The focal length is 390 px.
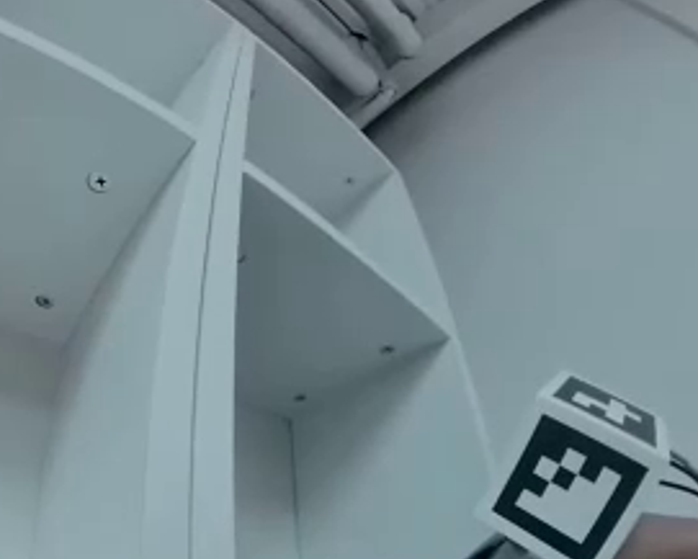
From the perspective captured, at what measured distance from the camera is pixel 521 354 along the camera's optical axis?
68.5 cm

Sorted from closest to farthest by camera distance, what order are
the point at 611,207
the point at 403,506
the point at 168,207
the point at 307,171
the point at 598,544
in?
the point at 598,544 → the point at 168,207 → the point at 403,506 → the point at 307,171 → the point at 611,207

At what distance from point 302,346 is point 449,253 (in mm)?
632

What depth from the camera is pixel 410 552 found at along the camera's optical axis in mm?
293

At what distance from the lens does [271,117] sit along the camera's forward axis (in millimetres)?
518

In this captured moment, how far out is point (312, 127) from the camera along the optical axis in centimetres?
53.7

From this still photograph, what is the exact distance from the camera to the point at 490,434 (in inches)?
25.11

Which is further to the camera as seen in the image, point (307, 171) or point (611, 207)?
point (611, 207)

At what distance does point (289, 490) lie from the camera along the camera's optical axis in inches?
16.18

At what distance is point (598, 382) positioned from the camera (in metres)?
0.571

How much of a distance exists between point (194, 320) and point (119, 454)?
0.057m

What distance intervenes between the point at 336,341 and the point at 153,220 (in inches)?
8.21

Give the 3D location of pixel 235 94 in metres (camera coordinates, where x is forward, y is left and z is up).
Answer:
(0.306, 0.084, 0.147)

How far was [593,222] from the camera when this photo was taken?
733mm

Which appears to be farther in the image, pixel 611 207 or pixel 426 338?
pixel 611 207

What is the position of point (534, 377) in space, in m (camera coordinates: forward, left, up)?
(0.644, -0.331, -0.156)

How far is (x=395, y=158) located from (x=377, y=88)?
0.217 m

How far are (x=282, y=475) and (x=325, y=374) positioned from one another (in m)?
0.139

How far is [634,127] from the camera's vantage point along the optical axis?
784 mm

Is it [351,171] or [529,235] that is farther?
[529,235]

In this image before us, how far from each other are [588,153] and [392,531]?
0.878 m

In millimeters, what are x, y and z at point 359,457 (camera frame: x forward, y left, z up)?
(385, -12, -187)

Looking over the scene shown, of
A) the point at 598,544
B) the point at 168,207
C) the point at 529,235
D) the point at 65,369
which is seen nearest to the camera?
the point at 598,544
